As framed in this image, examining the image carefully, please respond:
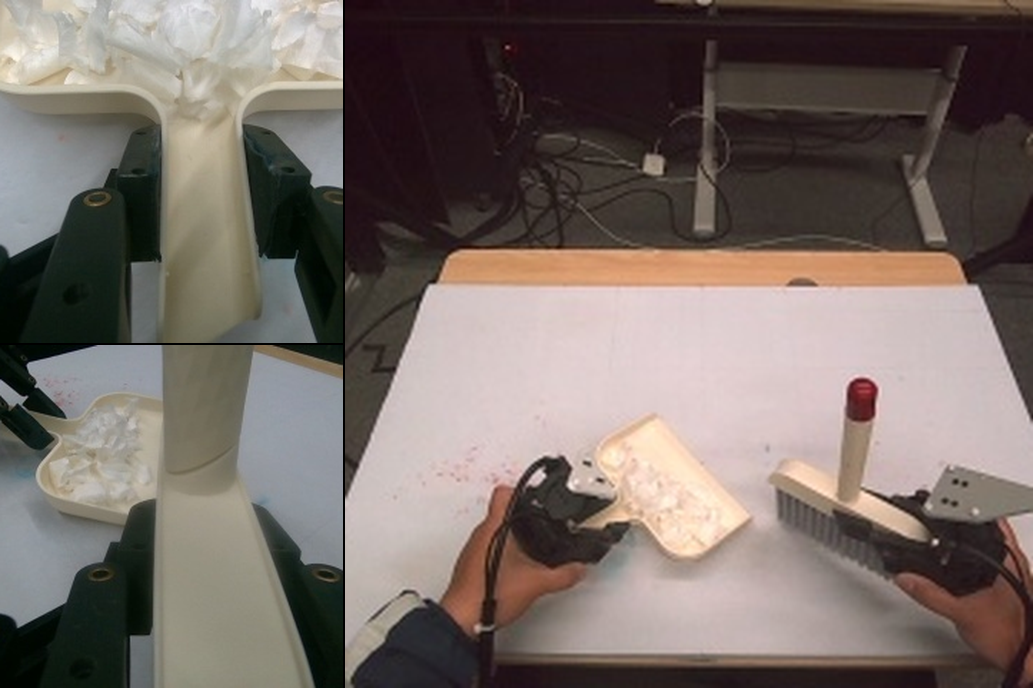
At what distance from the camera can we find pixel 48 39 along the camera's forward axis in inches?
4.43

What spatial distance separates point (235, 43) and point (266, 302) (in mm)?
93

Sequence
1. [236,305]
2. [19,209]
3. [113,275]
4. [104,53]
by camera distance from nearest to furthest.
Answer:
1. [113,275]
2. [236,305]
3. [104,53]
4. [19,209]

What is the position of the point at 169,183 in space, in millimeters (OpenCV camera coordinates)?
(-1, 4, 102)

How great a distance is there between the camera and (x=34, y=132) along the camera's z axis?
0.436 ft

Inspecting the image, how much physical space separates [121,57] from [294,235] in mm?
76

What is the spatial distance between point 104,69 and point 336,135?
0.315 feet

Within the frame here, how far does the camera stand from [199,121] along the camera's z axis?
105 millimetres

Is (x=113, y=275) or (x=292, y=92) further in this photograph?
(x=292, y=92)

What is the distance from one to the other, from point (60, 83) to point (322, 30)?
94 millimetres

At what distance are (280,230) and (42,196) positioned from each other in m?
0.094

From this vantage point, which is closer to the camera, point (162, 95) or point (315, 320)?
point (315, 320)

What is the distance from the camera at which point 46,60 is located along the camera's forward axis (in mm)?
110

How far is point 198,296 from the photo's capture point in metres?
0.087

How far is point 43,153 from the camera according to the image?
0.429ft

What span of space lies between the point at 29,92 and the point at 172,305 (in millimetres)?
76

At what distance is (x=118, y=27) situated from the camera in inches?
3.88

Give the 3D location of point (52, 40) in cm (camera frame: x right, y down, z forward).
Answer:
(-4.3, -4.7, 11.2)

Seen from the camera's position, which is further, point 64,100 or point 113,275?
point 64,100

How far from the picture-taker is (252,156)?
0.086m

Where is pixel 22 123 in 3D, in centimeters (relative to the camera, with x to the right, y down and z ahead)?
(-6.4, -2.0, 13.4)

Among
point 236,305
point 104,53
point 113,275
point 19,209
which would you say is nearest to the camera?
point 113,275

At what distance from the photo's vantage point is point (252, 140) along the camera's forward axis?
9.0 centimetres
